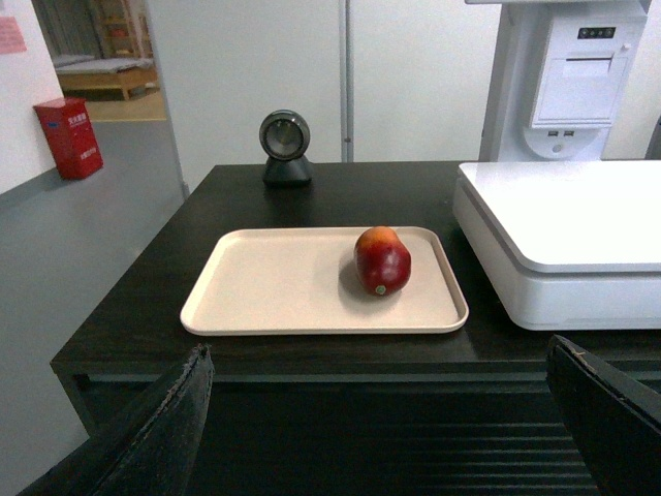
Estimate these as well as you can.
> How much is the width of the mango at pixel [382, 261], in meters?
Around 0.061 meters across.
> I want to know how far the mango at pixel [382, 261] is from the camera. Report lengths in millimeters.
446 millimeters, roughly.
